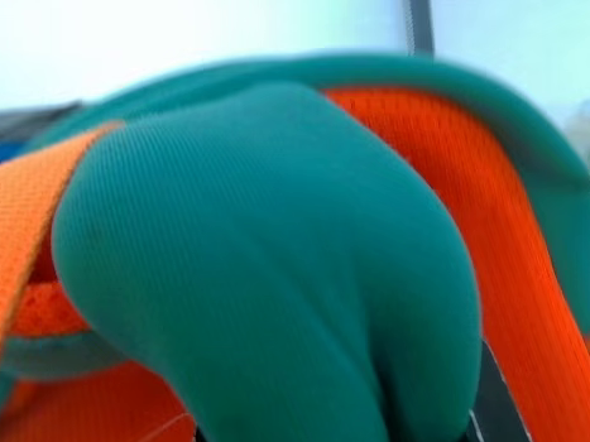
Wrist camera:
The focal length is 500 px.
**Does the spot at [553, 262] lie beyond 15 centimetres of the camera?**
no

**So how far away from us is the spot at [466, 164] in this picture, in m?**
around 0.091 metres

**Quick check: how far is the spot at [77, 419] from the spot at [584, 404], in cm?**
around 9.5 centimetres

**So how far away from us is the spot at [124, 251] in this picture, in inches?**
around 2.2 inches

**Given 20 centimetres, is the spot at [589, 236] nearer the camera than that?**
yes

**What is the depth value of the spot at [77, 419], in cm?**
around 9.7 centimetres

